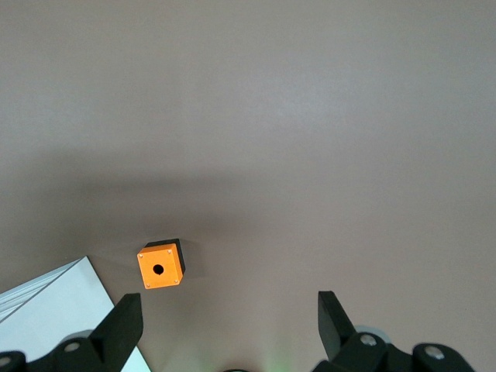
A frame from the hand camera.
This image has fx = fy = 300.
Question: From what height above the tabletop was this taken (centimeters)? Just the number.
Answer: 62

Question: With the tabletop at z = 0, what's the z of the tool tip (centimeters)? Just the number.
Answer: 47

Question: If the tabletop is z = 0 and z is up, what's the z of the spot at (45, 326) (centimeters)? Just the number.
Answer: 19

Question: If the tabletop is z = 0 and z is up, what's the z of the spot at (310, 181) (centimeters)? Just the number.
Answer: 0

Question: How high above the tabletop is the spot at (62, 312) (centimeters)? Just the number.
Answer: 14

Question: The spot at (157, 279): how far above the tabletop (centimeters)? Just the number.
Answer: 6

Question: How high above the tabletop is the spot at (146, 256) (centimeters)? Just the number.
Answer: 6

